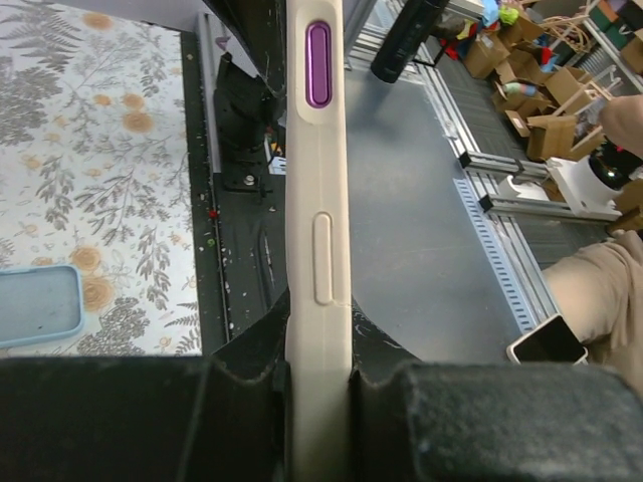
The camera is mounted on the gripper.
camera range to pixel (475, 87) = 292.2 centimeters
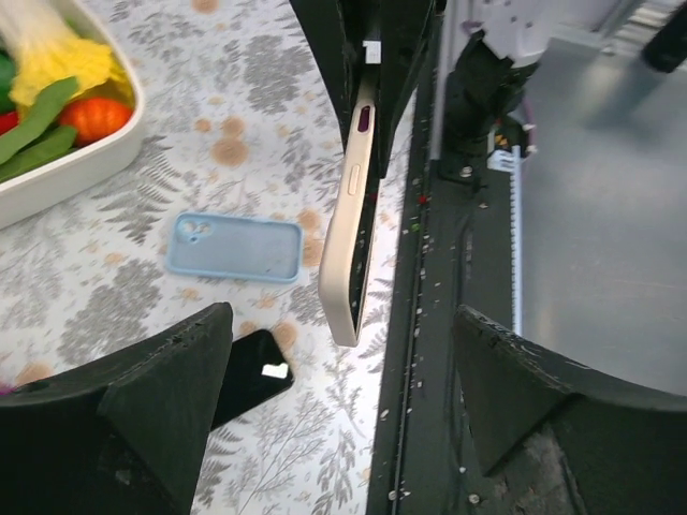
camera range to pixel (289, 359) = 45.4 centimeters
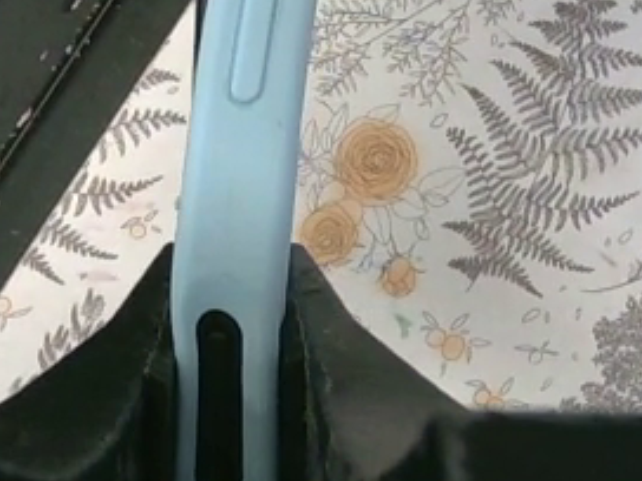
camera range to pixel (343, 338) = 10.3 centimeters
